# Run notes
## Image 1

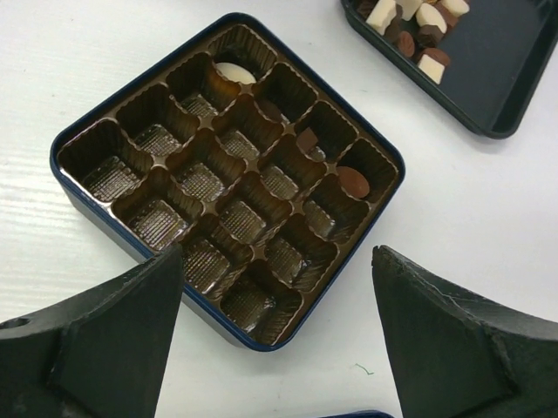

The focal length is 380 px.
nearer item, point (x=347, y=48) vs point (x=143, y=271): Point (x=143, y=271).
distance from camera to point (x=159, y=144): 11 inches.
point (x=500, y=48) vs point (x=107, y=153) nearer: Point (x=107, y=153).
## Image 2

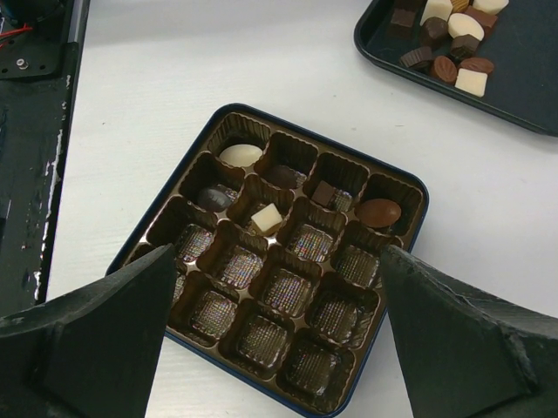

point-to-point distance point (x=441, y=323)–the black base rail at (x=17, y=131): 17 inches.
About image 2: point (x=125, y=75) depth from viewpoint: 16 inches.
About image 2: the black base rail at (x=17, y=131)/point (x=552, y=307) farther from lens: The black base rail at (x=17, y=131).
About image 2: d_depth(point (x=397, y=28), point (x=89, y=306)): 12 inches.
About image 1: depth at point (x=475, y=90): 17 inches.
